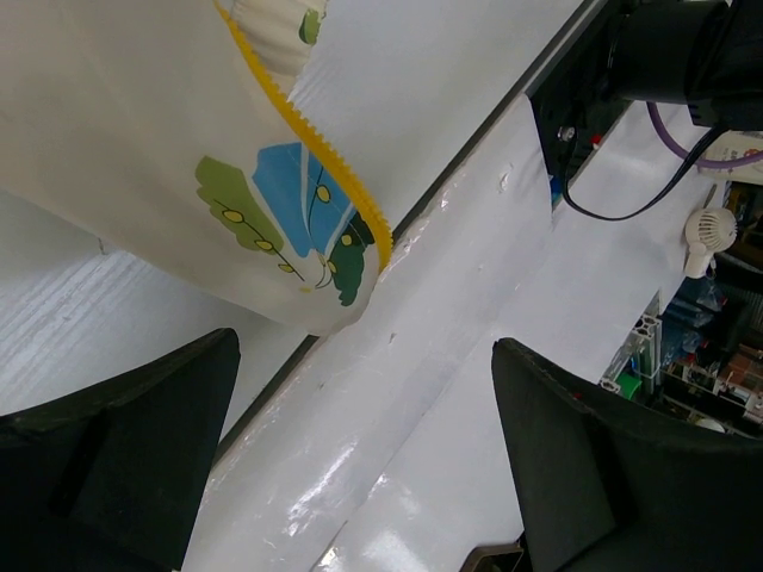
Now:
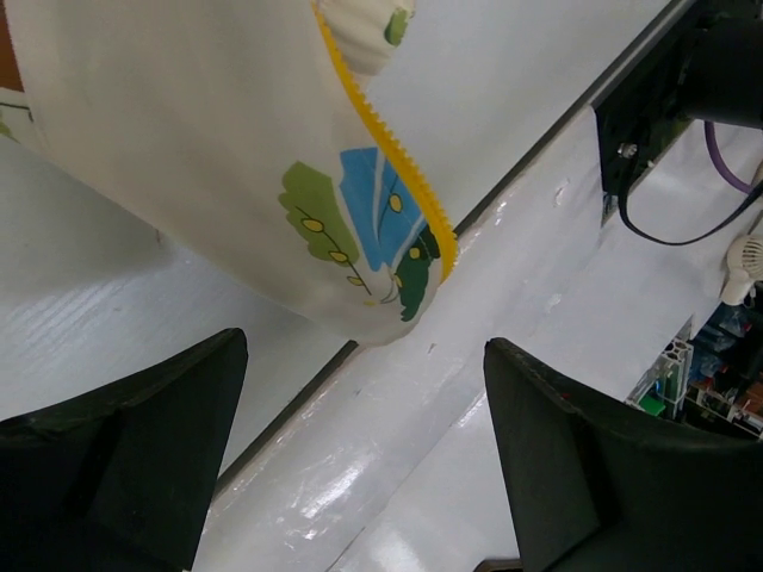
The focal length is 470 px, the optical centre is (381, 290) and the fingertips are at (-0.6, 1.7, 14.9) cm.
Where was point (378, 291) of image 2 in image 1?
[310, 277]
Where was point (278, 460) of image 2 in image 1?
[248, 458]
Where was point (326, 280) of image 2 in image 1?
[258, 269]
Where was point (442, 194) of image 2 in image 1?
[382, 186]
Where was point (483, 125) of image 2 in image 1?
[418, 119]
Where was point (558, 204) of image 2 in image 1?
[504, 190]
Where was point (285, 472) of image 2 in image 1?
[257, 469]
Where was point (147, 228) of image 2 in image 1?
[81, 231]
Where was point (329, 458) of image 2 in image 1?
[301, 453]
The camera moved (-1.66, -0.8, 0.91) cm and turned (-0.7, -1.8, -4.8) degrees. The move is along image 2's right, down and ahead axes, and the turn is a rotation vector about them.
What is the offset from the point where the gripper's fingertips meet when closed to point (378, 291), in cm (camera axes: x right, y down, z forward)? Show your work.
In image 1: (310, 277)
Lens distortion: small
Without the rotation = (310, 277) rotated by (0.7, 1.8, 4.8) degrees = (327, 266)
Parallax in x = 327 - 378 = -51 px
Pixels from centre = 327 - 381 = -54 px
Depth = (focal length × move right - pixels from centre × move ahead) / parallax = (470 × (-1.66) - (-54) × 0.91) / (-51) = (-780.2 - (-49.14)) / (-51) = -731.06 / (-51) = 14.3 cm
Right of the camera = (x - centre x) × depth / focal length = (378 - 381) × 14.3 / 470 = -0.1 cm
Down from the camera = (y - centre y) × depth / focal length = (291 - 290) × 14.3 / 470 = 0.0 cm
From the fingertips = (right, down, depth) - fingertips = (-0.1, 0.0, 14.3) - (-0.6, 1.7, 14.9) = (0.5, -1.7, -0.6) cm
Between the fingers? maybe
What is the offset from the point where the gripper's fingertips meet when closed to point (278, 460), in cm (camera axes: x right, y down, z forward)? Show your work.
In image 1: (248, 458)
Lens distortion: small
Without the rotation = (248, 458) rotated by (0.7, 1.8, 4.8) degrees = (251, 439)
Parallax in x = 251 - 278 = -27 px
Pixels from centre = 251 - 381 = -130 px
Depth = (focal length × move right - pixels from centre × move ahead) / parallax = (470 × (-1.66) - (-130) × 0.91) / (-27) = (-780.2 - (-118.3)) / (-27) = -661.9 / (-27) = 24.5 cm
Right of the camera = (x - centre x) × depth / focal length = (278 - 381) × 24.5 / 470 = -5.4 cm
Down from the camera = (y - centre y) × depth / focal length = (460 - 290) × 24.5 / 470 = 8.9 cm
From the fingertips = (right, down, depth) - fingertips = (-5.4, 8.9, 24.5) - (-0.6, 1.7, 14.9) = (-4.8, 7.2, 9.6) cm
Between the fingers? no
